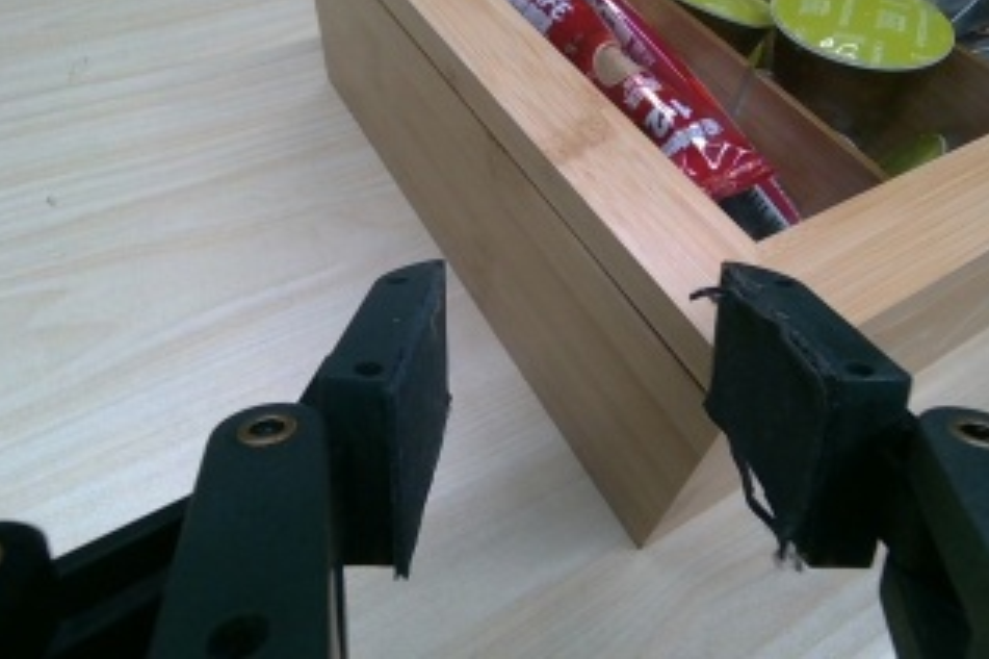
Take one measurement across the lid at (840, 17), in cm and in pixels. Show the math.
True size ≈ 5.3 cm
Opposite edges: (771, 0), (953, 45)
Size in the image = √((953 − 771)² + (45 − 0)²) = 187 px
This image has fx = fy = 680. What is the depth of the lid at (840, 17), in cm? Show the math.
Depth = focal length × true size / size in the image = 680 × 5.3 / 187 = 19.3 cm
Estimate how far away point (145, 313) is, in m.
0.21
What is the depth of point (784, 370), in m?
0.08
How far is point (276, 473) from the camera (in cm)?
6.3
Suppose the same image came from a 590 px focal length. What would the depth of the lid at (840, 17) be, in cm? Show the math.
Depth = focal length × true size / size in the image = 590 × 5.3 / 187 = 16.7 cm
